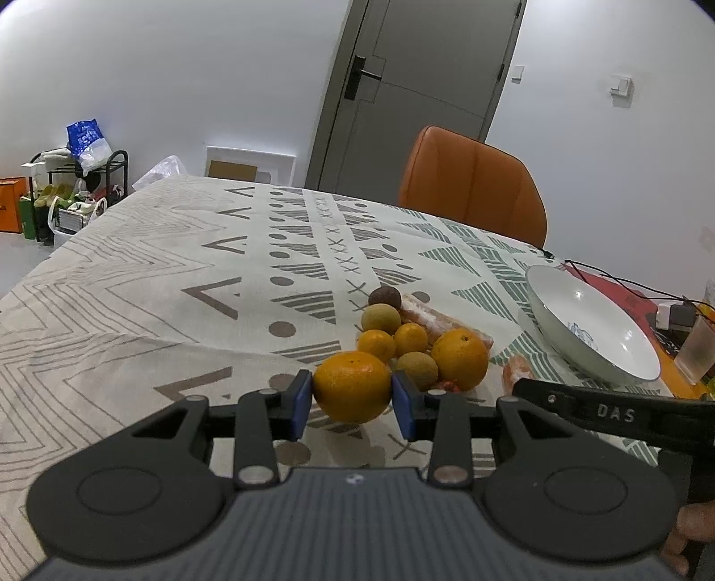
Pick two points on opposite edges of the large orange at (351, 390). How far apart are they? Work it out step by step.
True span ≈ 3.3 cm
Opposite edges: (351, 351), (351, 423)
Apparent span = 423 − 351 = 72 px
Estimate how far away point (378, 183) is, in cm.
167.8
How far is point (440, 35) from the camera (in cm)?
125.3
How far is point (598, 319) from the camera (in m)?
0.35
